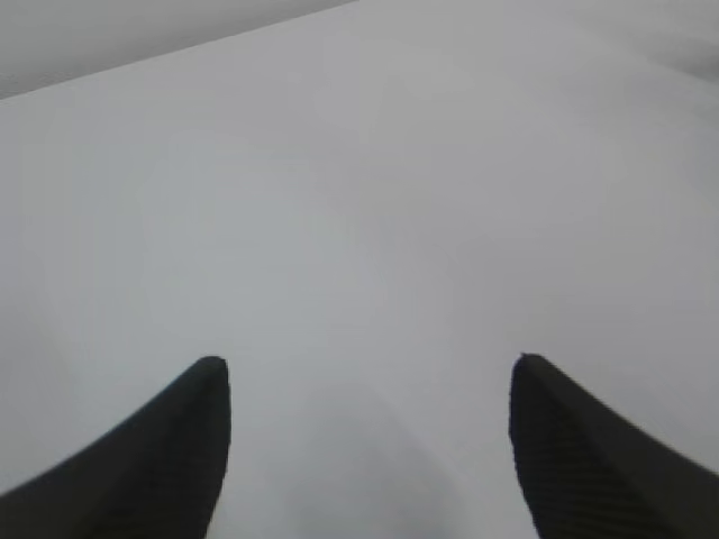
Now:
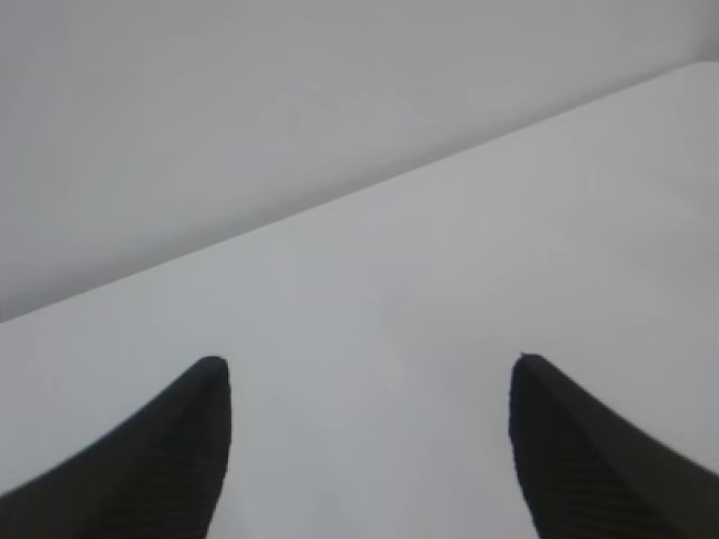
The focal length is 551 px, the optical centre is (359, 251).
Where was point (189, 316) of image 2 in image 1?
[44, 153]
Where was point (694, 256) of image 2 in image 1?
[628, 92]
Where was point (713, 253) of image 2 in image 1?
[648, 89]
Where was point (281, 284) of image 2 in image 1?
[163, 121]
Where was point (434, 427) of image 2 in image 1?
[338, 256]
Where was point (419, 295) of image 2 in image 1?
[328, 131]
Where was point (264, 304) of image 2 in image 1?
[140, 141]
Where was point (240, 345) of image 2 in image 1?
[108, 181]
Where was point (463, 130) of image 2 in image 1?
out of view
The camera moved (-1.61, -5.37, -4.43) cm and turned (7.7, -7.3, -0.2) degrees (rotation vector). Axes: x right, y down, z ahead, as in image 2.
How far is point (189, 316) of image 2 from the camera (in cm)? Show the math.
Match in image 1: (44, 153)
Lens distortion: small
With the camera's turn undone = (44, 153) rotated by (-7.7, 7.3, 0.2) degrees = (135, 231)
Parallax in y = 231 - 316 = -85 px
Pixels from centre = 231 - 251 = -20 px
Depth = (focal length * move down - pixels from centre * move ahead) / parallax = (551 * (-5.37) - (-20) * (-4.43)) / (-85) = (-2958.87 - 88.6) / (-85) = -3047.47 / (-85) = 35.9 cm
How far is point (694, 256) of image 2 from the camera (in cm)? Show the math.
Match in image 1: (628, 92)
Lens distortion: small
With the camera's turn undone = (628, 92) rotated by (-7.7, 7.3, 0.2) degrees = (712, 162)
Parallax in y = 162 - 256 = -94 px
Pixels from centre = 162 - 251 = -89 px
Depth = (focal length * move down - pixels from centre * move ahead) / parallax = (551 * (-5.37) - (-89) * (-4.43)) / (-94) = (-2958.87 - 394.27) / (-94) = -3353.14 / (-94) = 35.7 cm
